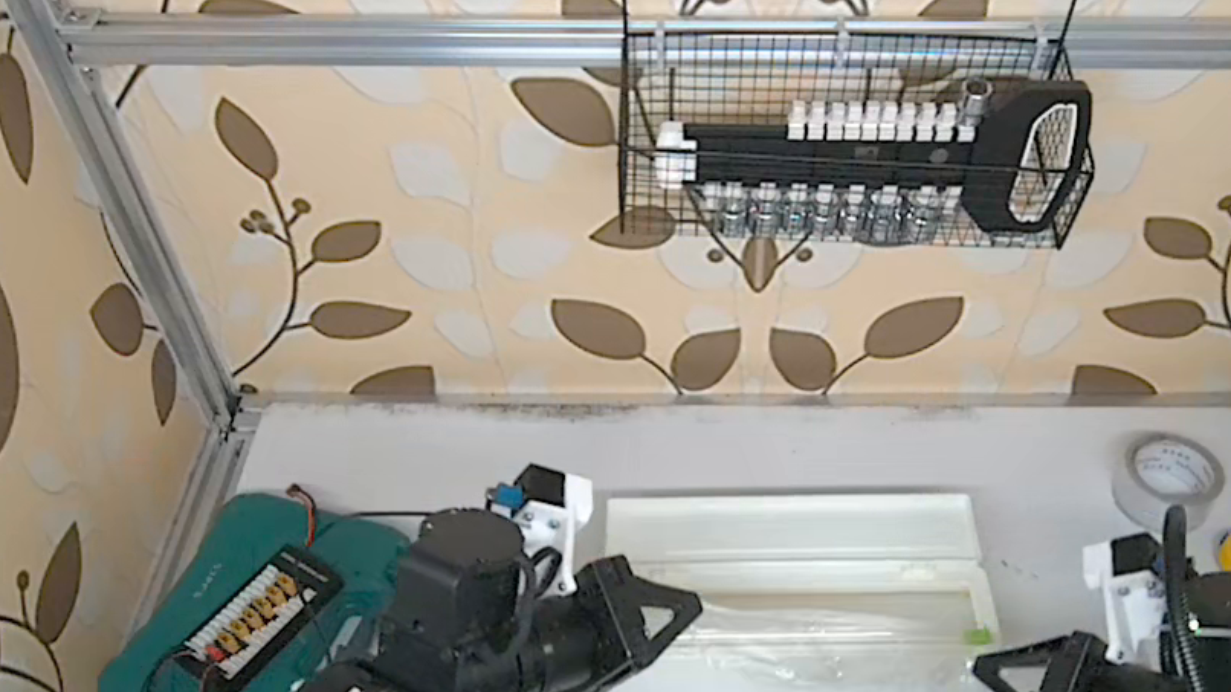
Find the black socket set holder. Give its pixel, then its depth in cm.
(1008, 159), 85.8 cm
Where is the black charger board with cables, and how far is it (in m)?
(239, 639), 0.962 m
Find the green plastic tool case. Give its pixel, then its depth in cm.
(150, 686), 93.7 cm
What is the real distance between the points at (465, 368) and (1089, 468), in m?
0.678
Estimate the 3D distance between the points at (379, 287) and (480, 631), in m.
0.642
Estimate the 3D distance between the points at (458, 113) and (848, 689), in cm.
61.0
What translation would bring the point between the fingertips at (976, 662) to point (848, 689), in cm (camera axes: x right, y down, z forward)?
-8.8, 2.3, 2.1
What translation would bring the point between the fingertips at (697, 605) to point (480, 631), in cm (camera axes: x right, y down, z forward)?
-11.8, 0.2, -15.1
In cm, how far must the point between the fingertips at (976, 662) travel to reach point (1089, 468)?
45.9
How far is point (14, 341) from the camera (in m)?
0.919
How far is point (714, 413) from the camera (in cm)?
123.9
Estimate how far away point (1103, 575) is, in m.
0.745
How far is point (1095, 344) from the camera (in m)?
1.207
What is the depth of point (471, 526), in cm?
60.4
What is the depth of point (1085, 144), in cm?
85.3
